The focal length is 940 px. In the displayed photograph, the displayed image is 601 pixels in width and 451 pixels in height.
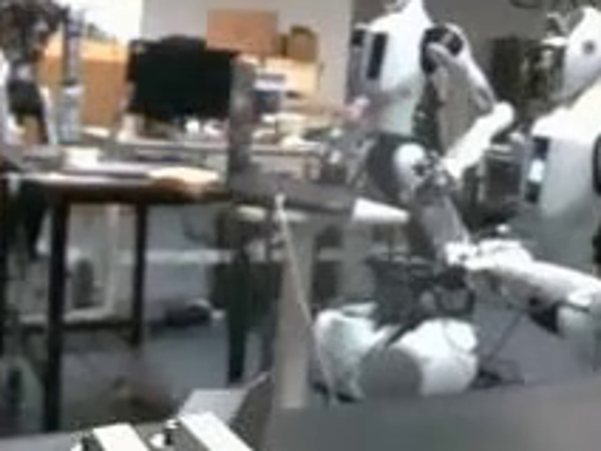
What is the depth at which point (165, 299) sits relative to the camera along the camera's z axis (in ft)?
13.161

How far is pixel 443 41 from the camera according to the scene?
287.7 cm

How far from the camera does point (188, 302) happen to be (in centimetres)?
408.9

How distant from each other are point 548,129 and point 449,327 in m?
1.148

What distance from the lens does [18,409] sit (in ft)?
9.411

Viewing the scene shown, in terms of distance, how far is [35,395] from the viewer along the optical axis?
3.016m

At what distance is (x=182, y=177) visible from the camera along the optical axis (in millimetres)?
2199

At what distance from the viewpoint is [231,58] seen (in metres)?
4.211

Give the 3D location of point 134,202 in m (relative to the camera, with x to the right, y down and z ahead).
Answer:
(-0.388, -0.057, 2.287)

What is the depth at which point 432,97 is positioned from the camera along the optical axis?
307.7 cm

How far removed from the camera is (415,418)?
741mm

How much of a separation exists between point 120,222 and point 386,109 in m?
1.397

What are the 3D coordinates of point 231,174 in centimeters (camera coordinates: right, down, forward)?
(-13.5, -10.5, 191.9)

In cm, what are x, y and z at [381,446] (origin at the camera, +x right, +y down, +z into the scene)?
(6.0, 15.9, 68.2)

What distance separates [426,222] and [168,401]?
969mm

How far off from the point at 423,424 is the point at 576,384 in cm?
19.2

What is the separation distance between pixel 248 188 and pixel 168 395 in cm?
137.9
